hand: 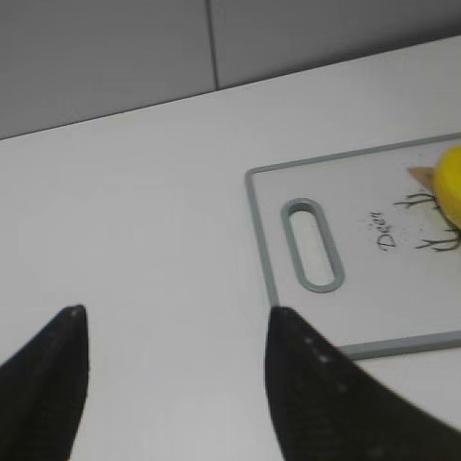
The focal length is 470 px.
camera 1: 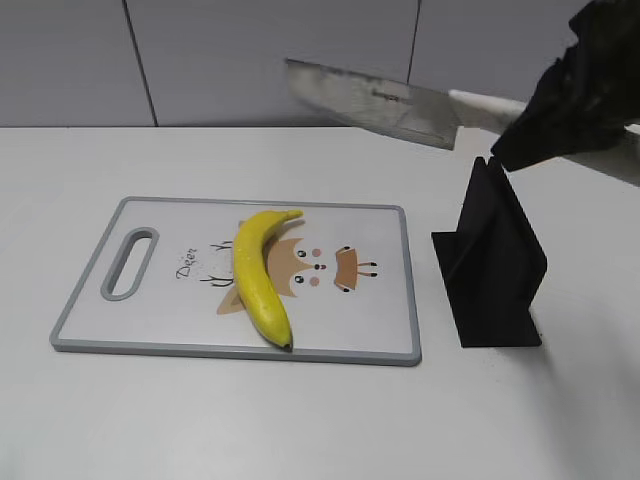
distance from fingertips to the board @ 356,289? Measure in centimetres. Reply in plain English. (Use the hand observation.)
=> About 33.0 cm from the board @ 356,289.
